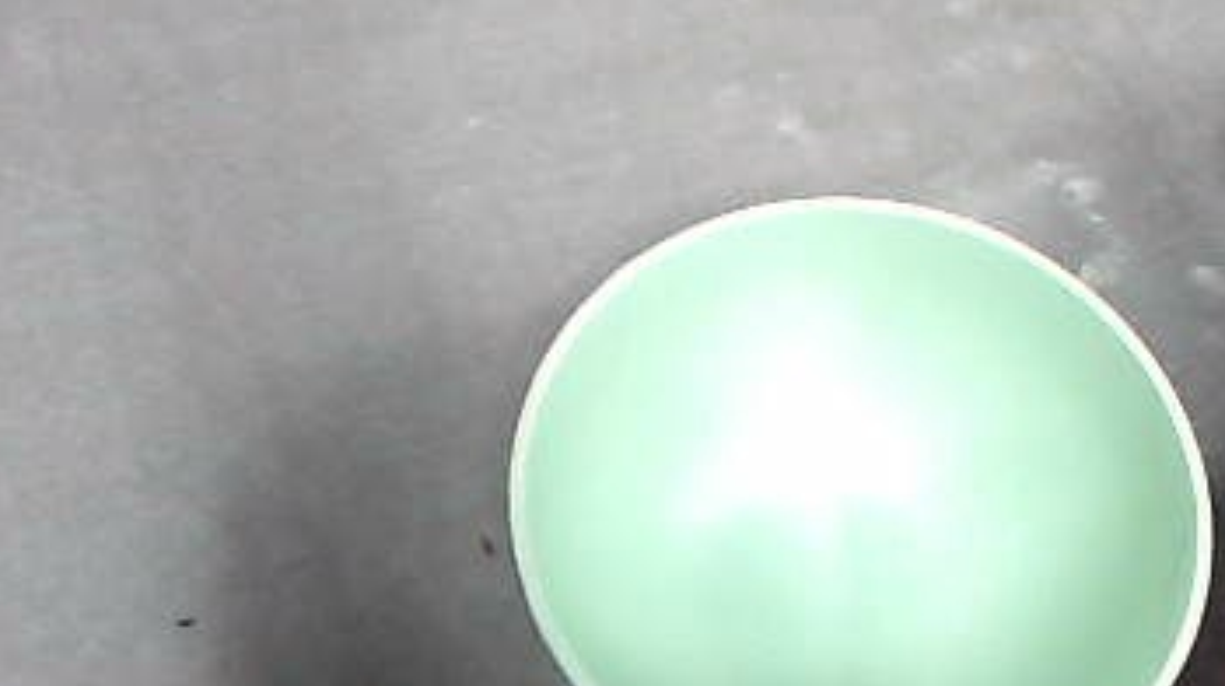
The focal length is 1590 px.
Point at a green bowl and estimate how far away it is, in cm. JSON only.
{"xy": [862, 488], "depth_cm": 41.7}
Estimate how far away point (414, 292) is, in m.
0.447
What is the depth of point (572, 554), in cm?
35.2
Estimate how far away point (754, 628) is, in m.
0.397
